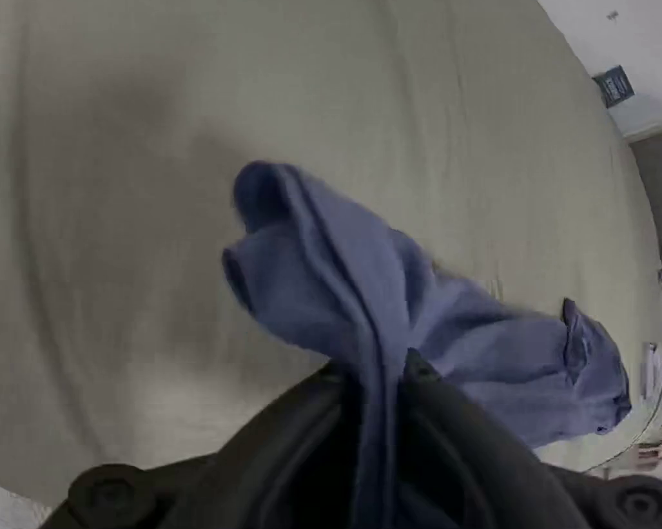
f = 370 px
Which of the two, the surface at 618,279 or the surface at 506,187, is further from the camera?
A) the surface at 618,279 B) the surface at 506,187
A
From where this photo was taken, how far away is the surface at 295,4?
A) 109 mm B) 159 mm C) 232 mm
C
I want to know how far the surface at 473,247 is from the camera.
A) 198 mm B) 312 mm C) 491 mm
B
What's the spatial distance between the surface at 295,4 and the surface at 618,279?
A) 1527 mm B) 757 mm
B
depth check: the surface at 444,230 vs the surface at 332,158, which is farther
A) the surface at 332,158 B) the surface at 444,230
B
